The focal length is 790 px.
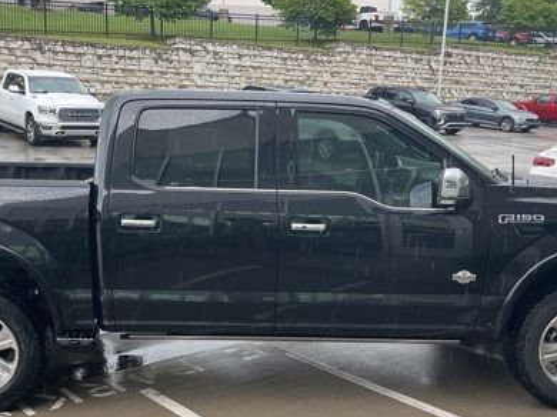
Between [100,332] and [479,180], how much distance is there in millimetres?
2574

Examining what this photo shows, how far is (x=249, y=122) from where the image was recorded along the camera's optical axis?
16.3 ft

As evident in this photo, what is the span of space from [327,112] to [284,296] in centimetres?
118

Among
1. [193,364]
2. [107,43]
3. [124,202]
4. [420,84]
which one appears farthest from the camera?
[420,84]

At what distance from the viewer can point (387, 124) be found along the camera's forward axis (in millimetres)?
4979

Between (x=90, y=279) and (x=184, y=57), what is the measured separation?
30.4 meters

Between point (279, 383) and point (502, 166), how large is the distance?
1617cm

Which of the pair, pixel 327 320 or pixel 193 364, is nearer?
pixel 327 320

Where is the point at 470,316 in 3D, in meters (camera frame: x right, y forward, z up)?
(1.20, 5.02, -0.68)

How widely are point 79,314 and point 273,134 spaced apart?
1.64m

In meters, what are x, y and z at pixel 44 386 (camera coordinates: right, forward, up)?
(-1.63, 5.43, -1.24)

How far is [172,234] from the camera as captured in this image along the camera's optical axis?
478cm

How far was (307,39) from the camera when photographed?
41497mm

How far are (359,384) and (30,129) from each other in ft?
54.5

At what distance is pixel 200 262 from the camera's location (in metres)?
4.83

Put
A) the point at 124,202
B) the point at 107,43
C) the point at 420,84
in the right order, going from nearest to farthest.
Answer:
the point at 124,202 < the point at 107,43 < the point at 420,84

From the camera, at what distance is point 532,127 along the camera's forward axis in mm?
33952

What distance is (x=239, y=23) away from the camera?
42424 millimetres

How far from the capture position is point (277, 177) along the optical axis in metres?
4.90

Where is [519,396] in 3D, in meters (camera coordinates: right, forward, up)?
(1.66, 5.52, -1.30)

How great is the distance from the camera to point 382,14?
69985mm

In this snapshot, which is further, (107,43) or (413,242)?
(107,43)
